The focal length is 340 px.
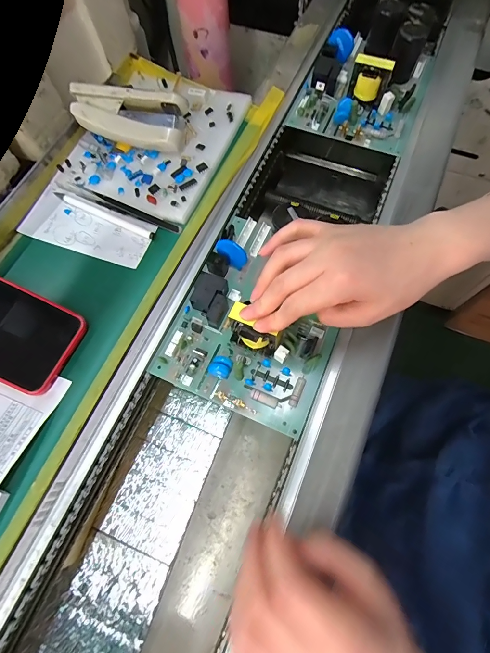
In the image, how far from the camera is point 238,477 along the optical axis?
36.7cm

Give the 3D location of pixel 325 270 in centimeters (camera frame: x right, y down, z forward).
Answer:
(5.3, -3.7, 22.6)

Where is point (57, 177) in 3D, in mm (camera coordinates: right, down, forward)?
(-201, -160, 367)

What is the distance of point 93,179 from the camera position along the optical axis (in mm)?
363

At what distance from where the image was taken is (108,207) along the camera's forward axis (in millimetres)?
360

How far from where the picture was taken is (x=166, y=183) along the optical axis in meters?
0.360

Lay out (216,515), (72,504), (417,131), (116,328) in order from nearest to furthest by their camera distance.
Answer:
(72,504), (116,328), (216,515), (417,131)

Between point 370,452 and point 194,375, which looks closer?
point 194,375

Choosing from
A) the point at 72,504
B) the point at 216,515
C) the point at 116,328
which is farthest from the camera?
the point at 216,515

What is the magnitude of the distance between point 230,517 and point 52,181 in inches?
15.94

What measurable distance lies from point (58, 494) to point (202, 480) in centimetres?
14.3

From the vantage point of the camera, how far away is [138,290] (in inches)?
12.86

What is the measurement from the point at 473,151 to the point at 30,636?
895 mm

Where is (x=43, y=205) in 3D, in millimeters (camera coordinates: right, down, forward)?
(-215, -130, 364)

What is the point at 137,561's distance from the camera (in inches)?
13.17

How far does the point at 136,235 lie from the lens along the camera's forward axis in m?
0.346

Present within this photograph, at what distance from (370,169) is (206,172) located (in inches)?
9.62

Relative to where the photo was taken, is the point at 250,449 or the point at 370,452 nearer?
the point at 250,449

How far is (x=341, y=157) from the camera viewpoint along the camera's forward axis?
1.558ft

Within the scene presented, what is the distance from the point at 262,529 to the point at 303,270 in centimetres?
16.5

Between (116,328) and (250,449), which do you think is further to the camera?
(250,449)

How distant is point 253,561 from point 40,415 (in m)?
0.203

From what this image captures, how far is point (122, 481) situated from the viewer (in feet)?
1.190
